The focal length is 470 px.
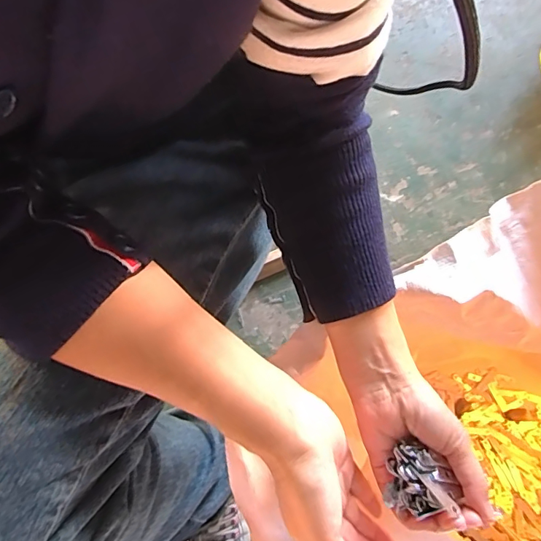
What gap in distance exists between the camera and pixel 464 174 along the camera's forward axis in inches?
31.50

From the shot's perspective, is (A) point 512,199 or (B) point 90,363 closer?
(B) point 90,363

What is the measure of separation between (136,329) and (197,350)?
35 mm

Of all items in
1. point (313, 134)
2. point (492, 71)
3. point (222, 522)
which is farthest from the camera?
point (492, 71)

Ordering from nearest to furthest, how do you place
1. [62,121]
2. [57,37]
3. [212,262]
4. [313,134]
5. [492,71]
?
[57,37]
[62,121]
[313,134]
[212,262]
[492,71]

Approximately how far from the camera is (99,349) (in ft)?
0.806

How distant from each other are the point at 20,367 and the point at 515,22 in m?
0.963

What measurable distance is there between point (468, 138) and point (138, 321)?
0.729m

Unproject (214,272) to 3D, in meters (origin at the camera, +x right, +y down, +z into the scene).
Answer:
(-0.039, 0.001, 0.325)

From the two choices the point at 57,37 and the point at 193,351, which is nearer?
the point at 57,37

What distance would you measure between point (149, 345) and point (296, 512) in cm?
12.6

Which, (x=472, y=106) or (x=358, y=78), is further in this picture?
(x=472, y=106)

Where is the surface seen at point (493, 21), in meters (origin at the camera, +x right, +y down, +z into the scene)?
(0.415, -0.464, 0.867)

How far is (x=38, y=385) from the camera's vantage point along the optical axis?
0.849ft

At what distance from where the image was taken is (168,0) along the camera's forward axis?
164 millimetres

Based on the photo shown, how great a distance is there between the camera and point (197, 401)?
0.259 meters

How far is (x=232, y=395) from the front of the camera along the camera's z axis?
26.1 cm

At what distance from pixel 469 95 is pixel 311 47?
737 mm

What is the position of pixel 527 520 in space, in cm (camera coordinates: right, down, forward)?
(34.6, 33.7, 63.0)

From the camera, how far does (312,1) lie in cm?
20.2

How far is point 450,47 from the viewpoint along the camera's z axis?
0.827 meters

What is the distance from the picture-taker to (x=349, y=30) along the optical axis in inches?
8.41

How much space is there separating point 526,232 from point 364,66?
282 mm
